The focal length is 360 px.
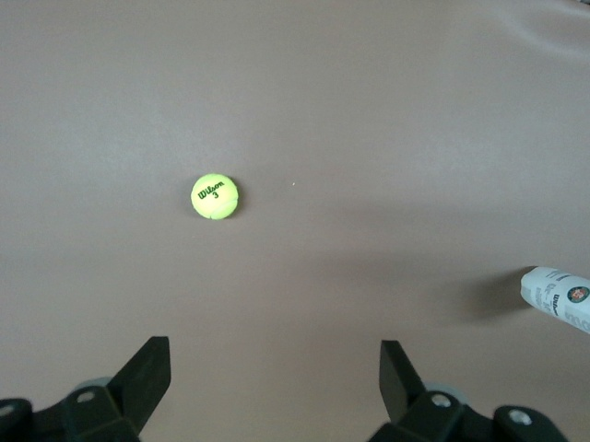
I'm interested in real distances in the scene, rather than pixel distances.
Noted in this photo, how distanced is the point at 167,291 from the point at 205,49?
0.389 meters

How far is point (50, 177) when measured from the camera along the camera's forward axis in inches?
21.87

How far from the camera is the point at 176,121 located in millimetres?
556

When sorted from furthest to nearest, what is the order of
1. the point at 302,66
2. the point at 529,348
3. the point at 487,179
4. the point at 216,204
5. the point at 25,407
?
1. the point at 529,348
2. the point at 487,179
3. the point at 302,66
4. the point at 216,204
5. the point at 25,407

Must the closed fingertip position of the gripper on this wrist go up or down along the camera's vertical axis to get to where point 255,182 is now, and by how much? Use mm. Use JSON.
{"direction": "up", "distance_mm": 130}

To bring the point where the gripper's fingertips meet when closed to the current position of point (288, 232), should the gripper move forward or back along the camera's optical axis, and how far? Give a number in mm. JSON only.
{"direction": "forward", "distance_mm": 423}

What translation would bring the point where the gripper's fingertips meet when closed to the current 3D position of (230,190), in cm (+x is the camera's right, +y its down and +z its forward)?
(-8.9, -11.3, 36.2)

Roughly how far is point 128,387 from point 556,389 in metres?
0.797

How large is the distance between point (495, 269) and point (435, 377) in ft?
0.719

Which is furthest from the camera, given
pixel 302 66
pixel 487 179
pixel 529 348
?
pixel 529 348

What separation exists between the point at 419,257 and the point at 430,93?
26.9 centimetres

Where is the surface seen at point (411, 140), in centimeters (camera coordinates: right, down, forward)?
(18.5, -13.8, 58.0)

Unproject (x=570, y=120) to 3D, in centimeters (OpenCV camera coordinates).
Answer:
(45.5, -17.5, 59.1)

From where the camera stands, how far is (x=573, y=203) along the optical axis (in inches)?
24.04

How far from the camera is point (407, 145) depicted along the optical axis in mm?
581

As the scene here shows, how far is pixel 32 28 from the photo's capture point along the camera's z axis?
0.528 meters

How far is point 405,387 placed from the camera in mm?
115

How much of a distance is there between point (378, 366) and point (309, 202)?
316mm

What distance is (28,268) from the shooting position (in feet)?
1.874

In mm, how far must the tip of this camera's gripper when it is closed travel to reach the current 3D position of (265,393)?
515

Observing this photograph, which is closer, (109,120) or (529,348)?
(109,120)

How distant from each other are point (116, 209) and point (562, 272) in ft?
2.399

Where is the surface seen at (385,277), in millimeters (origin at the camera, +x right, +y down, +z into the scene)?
(149, 90, 607)

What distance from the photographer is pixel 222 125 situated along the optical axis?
56.1 cm

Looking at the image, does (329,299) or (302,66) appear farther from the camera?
(329,299)

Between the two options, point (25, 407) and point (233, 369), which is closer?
point (25, 407)

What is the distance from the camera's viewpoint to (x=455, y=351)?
2.073 feet
